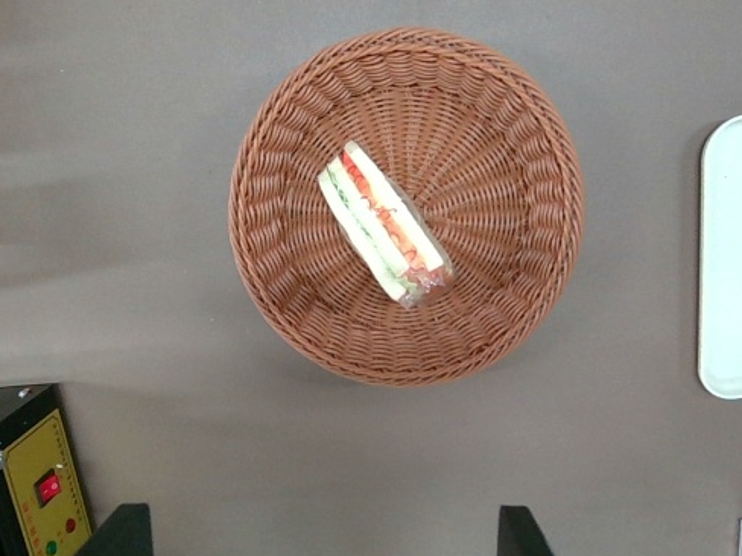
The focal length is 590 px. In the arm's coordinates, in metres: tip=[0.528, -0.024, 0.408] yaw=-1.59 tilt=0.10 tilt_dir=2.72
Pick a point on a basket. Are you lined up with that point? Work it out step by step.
Basket: at (294, 295)
Going straight down, the gripper lands at: (374, 273)
Error right in the image ≈ -0.073 m
Error up in the image ≈ -0.016 m
Image right, in the arm's axes = (cos(yaw), sin(yaw)) = (cos(-1.59), sin(-1.59)) = (-0.019, -1.000)
Image up, in the arm's axes = (-sin(yaw), cos(yaw)) = (1.000, -0.019)
Move = error right * image right + error up * image up = -0.073 * (-0.019, -1.000) + (-0.016) * (1.000, -0.019) = (-0.015, 0.073) m
Target = tip + move = (0.528, -0.024) + (-0.015, 0.073) = (0.513, 0.049) m
Length of the move = sqrt((-0.015)^2 + 0.073^2) = 0.075 m
Lined up (within 0.02 m)? 0.075 >= 0.02, so no
